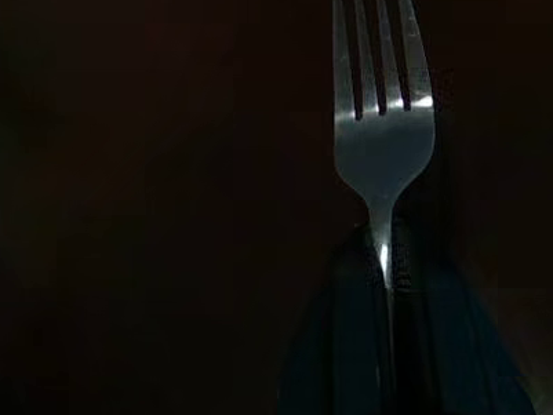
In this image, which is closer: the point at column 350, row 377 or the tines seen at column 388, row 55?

point at column 350, row 377

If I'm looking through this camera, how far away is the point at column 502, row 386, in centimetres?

6.8

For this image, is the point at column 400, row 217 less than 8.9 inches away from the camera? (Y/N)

Y

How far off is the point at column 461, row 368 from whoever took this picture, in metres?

0.069

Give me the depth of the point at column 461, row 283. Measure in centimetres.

8.2

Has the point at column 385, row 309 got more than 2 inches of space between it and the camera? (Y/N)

Y

